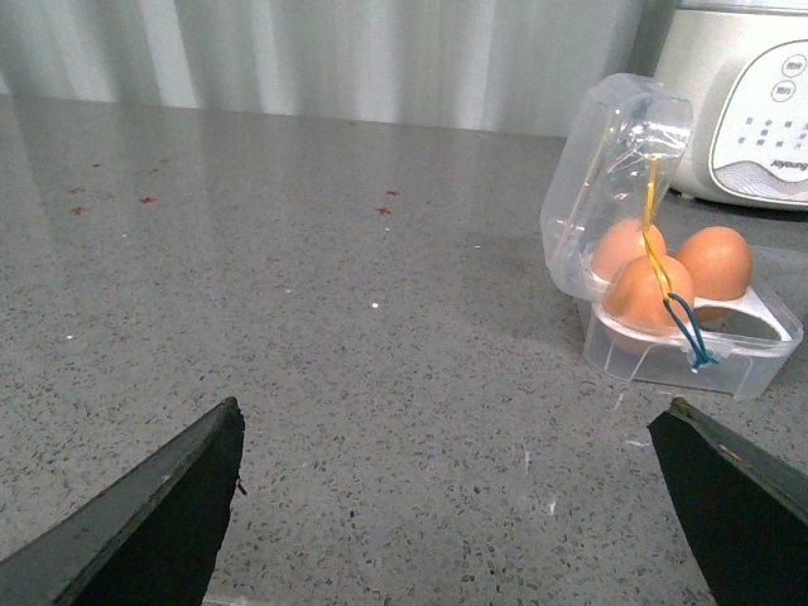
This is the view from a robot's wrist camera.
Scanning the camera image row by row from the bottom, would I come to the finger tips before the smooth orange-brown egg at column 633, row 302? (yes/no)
Yes
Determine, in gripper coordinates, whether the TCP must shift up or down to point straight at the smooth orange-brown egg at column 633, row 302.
Down
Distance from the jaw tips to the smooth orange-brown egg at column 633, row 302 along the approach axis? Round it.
6 inches
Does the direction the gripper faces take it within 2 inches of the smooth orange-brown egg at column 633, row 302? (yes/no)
No
